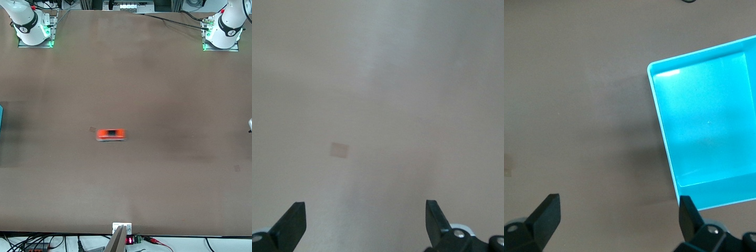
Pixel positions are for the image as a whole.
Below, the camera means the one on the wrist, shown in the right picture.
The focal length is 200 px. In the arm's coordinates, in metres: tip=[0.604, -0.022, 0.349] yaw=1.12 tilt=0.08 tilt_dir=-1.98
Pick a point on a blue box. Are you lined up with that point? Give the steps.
Blue box: pixel (717, 121)
Spot straight below the gripper: (640, 133)
Error right in the image ≈ 0.188 m
Error up in the image ≈ 0.031 m
Image right, in the arm's axes = (cos(yaw), sin(yaw)) = (cos(1.12), sin(1.12)) = (0.436, 0.900)
Image up, in the arm's axes = (-sin(yaw), cos(yaw)) = (-0.900, 0.436)
Move = error right * image right + error up * image up = 0.188 * (0.436, 0.900) + 0.031 * (-0.900, 0.436) = (0.054, 0.183) m
New position = tip + move = (0.604, -0.022) + (0.054, 0.183) = (0.658, 0.161) m
Length of the move = sqrt(0.054^2 + 0.183^2) = 0.191 m
Lined up (within 0.02 m)? 0.191 >= 0.02, so no
